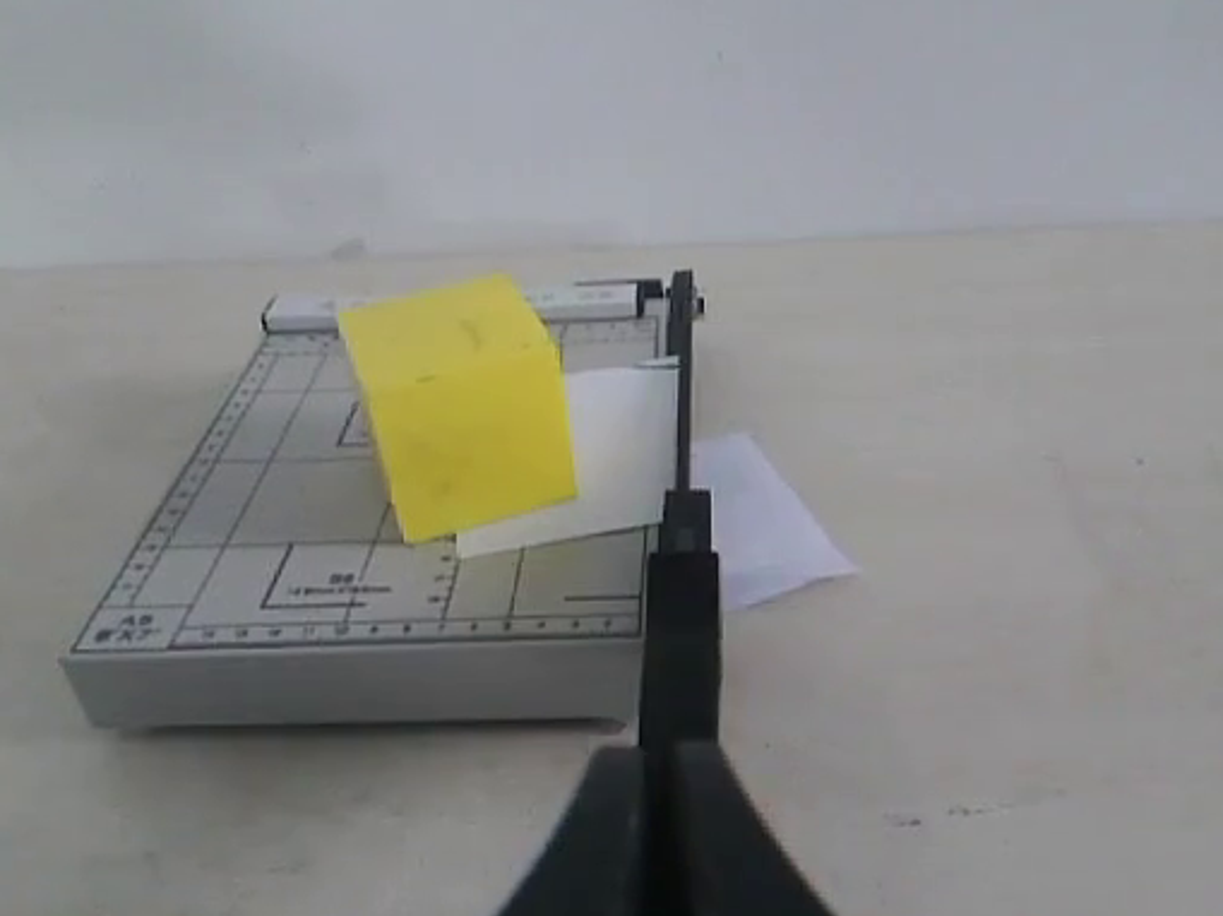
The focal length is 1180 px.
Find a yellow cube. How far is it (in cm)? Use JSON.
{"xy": [460, 371], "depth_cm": 36.2}
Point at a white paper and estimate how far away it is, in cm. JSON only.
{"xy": [621, 407], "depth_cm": 45.0}
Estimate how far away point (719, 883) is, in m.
0.088
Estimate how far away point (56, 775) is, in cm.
36.7
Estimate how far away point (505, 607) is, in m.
0.361
